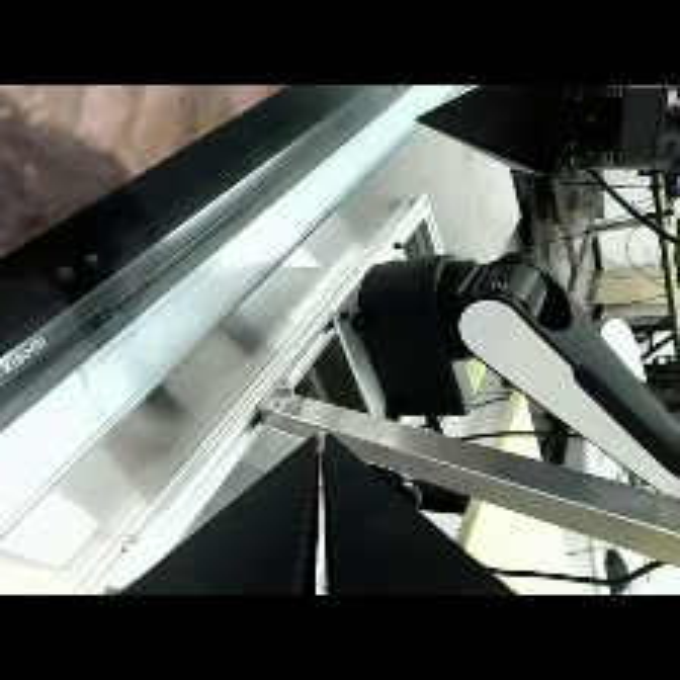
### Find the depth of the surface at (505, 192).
roughly 41.0 inches

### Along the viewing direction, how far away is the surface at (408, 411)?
roughly 25.6 inches

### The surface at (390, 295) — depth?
roughly 23.8 inches

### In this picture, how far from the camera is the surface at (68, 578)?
roughly 15.0 inches

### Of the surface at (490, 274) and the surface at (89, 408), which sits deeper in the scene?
the surface at (490, 274)

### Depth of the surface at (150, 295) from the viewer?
roughly 17.5 inches

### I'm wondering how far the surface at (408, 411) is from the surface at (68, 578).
roughly 13.7 inches

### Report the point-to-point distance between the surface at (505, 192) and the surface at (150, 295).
roughly 28.8 inches

